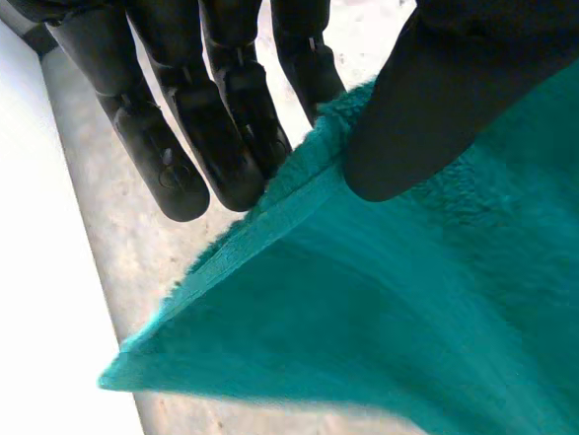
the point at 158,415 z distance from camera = 57.0 centimeters.
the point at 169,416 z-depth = 56.5 centimeters.
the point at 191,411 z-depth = 55.8 centimeters.
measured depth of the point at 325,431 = 51.0 centimeters.
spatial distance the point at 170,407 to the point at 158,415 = 2.2 centimeters.
